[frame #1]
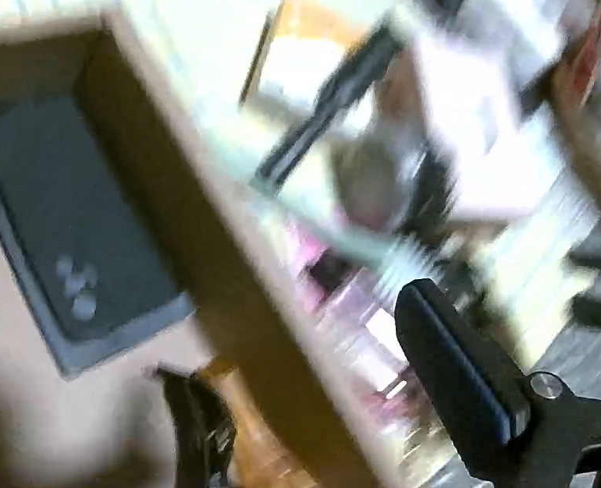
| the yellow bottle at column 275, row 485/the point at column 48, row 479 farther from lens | The yellow bottle at column 275, row 485. |
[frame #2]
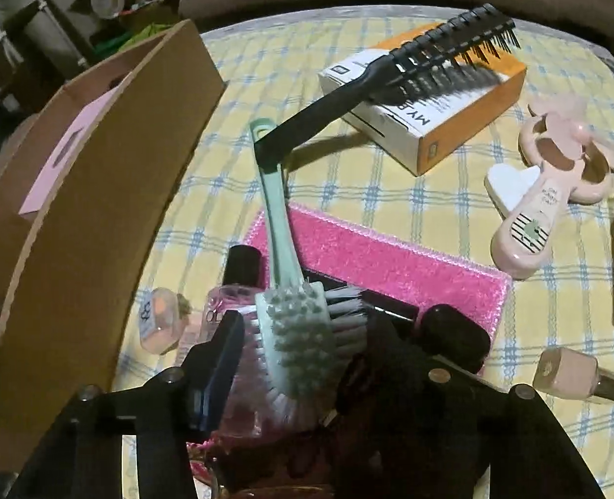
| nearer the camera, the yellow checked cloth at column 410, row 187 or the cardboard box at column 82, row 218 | The cardboard box. |
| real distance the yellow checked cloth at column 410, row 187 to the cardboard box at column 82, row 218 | 19.7 centimetres. |
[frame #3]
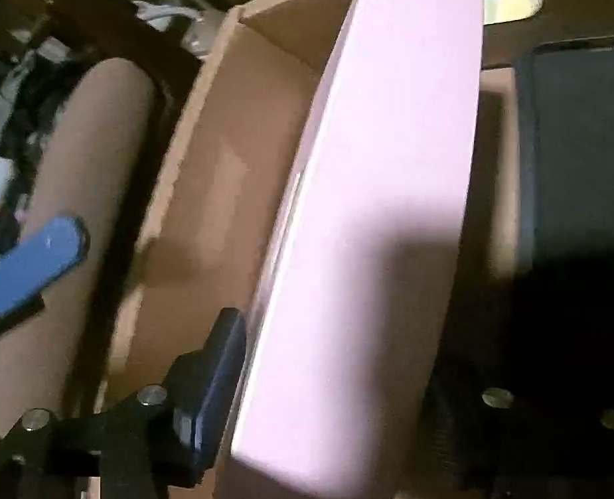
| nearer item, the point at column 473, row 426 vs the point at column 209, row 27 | The point at column 473, row 426. |
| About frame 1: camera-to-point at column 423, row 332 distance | 10.5 centimetres. |
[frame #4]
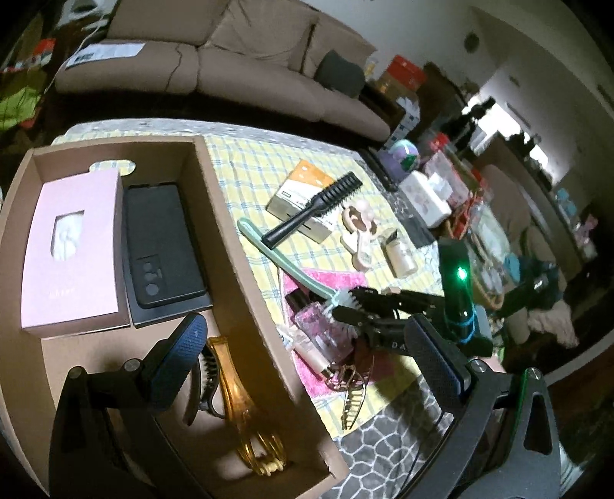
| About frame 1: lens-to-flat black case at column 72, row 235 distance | 26.1 centimetres. |
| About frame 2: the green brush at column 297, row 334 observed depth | 11.5 centimetres. |
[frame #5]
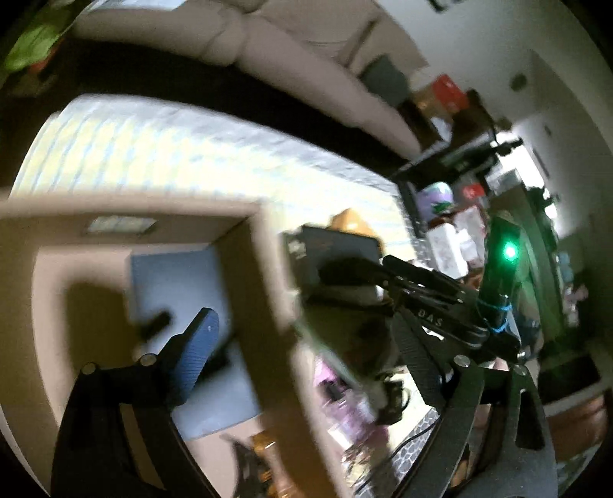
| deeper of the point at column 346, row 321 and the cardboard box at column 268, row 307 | The point at column 346, row 321. |
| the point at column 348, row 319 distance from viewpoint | 28.0 centimetres. |
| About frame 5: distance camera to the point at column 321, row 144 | 105.4 centimetres. |
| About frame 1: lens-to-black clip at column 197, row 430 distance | 24.9 centimetres. |
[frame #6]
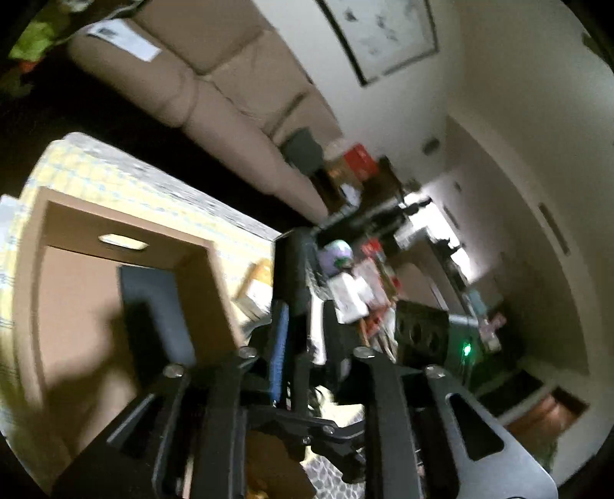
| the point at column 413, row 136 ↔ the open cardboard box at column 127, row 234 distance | 313.3 centimetres. |
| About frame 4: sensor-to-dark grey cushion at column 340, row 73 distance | 121.7 centimetres. |
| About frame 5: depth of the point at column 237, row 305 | 19.9 centimetres. |
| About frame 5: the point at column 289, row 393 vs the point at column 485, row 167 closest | The point at column 289, row 393. |
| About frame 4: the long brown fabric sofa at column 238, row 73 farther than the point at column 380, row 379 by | 46.4 centimetres. |
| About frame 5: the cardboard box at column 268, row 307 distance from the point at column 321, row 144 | 104.1 centimetres. |
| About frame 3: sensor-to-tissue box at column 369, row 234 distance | 9.6 centimetres. |
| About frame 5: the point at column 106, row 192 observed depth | 10.5 centimetres. |
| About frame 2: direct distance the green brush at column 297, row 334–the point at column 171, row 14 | 127.2 centimetres. |
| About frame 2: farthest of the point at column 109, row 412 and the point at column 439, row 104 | The point at column 439, row 104. |
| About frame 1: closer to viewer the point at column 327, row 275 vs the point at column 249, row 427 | The point at column 249, row 427. |
